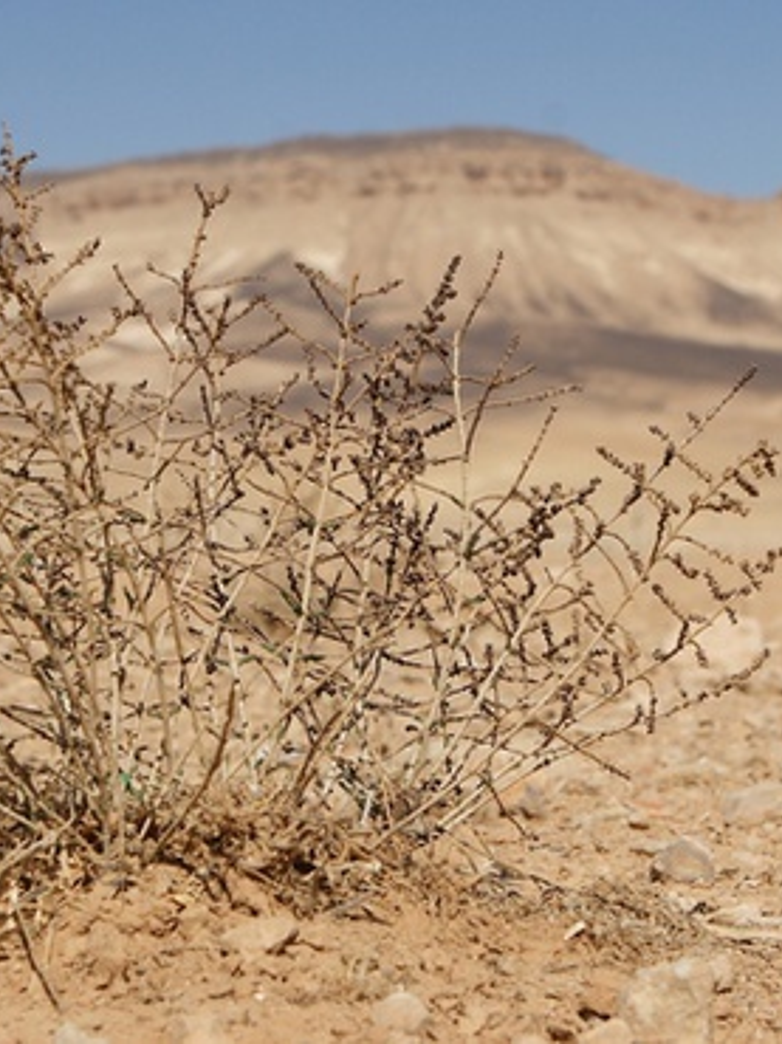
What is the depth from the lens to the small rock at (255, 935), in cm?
354.1
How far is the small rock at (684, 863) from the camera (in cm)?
475.0
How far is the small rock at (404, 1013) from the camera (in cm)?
335.9
